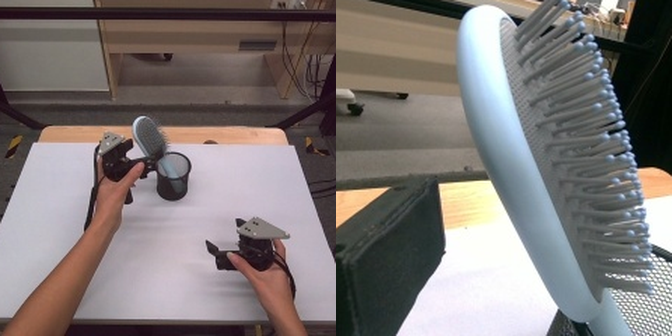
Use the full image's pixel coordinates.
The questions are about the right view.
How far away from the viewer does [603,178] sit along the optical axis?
3.57 inches

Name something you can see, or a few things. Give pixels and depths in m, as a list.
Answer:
- hairbrush [544, 160]: 0.088 m

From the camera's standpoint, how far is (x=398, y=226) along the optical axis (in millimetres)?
75

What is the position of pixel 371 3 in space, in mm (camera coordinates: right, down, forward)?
(-400, -508, 1091)

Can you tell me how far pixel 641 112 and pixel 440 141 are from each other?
38.06 inches

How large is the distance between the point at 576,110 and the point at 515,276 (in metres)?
0.213

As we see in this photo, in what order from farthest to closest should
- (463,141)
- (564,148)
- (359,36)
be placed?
(463,141) → (359,36) → (564,148)

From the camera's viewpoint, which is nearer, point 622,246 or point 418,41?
point 622,246

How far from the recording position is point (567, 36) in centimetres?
8.7

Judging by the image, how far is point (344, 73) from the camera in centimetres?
120.7

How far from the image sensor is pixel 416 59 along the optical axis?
4.091 feet

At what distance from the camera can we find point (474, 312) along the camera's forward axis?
0.783 ft

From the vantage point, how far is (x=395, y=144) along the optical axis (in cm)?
158.8

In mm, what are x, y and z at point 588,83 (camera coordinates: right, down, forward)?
(23, -23, 85)

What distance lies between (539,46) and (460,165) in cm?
146.9

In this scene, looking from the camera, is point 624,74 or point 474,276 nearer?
point 474,276

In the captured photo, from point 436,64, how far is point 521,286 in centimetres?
115.3

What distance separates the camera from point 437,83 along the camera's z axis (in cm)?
133.0
